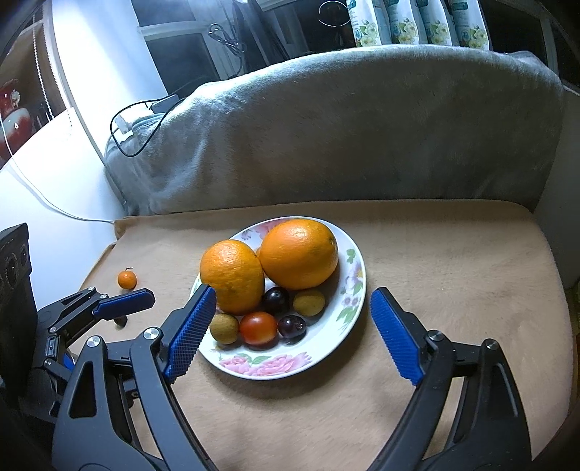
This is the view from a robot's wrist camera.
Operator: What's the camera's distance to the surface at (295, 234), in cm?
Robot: 18.3
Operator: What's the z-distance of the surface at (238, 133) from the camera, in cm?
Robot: 23.7
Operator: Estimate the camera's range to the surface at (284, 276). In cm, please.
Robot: 18.4
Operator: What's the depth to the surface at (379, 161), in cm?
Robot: 22.0
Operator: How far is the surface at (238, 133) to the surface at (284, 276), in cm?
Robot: 16.8
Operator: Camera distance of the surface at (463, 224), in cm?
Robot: 19.4
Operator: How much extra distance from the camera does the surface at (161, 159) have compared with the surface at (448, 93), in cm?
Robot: 17.2
